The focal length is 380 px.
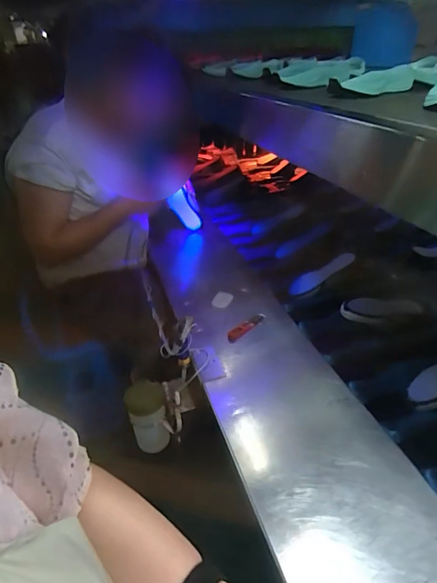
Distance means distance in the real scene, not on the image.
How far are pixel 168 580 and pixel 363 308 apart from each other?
0.64 meters

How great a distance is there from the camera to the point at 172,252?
1.16 metres

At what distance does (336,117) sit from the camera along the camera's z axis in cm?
54.2

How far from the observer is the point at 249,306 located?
0.85 meters

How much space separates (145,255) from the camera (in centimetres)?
116.0

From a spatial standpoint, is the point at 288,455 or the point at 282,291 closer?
the point at 288,455

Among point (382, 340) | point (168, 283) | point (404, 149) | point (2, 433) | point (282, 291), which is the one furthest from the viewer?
point (168, 283)

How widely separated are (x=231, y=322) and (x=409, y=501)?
1.440 ft

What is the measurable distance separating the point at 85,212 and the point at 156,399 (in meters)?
0.56

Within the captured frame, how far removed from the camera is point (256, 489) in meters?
0.51

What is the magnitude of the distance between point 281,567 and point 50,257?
101.2 centimetres

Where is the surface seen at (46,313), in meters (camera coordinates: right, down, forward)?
(-0.519, 0.067, 1.131)

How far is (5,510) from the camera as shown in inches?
7.69

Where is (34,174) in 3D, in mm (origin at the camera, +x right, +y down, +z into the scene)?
(-421, -268, 858)

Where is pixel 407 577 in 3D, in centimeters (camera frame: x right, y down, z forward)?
(20.9, 31.8, 41.7)

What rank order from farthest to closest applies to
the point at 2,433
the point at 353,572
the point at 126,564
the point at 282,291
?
the point at 282,291
the point at 353,572
the point at 126,564
the point at 2,433

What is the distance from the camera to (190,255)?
45.26 inches

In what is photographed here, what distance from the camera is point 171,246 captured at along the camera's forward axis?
1166mm

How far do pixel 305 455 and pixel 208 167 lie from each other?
1515 millimetres

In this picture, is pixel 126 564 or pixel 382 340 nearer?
pixel 126 564

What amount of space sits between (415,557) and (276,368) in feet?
1.11

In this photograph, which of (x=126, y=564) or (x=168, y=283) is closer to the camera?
(x=126, y=564)

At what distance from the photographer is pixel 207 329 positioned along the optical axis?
0.80 metres
